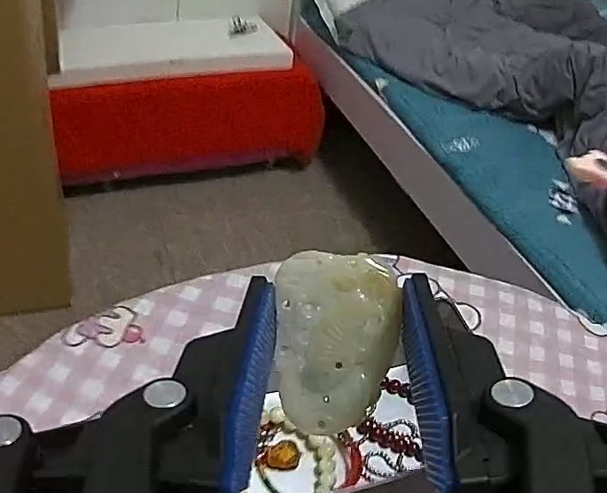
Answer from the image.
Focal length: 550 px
What is the Euclidean distance between the spot at pixel (154, 440) and the pale green jade pendant @ (336, 344)? Roughly is fine.
=> roughly 2 in
How distant is the spot at pixel (148, 267) from the spot at pixel (391, 217)? Roughly is fine.
=> roughly 28 in
The spot at pixel (576, 226) or the spot at pixel (391, 217), which one's closer?
=> the spot at pixel (576, 226)
How far back from the lens is the spot at pixel (148, 267)? Roughly is fine.
=> roughly 53 in
Pick the nearer of the spot at pixel (154, 440) and the pale green jade pendant @ (336, 344).
=> the spot at pixel (154, 440)
what depth is the spot at pixel (97, 327) at
Roughly is fine.
=> roughly 13 in
what is distance of the spot at pixel (566, 28) to the camera
Roughly is fine.
=> roughly 55 in
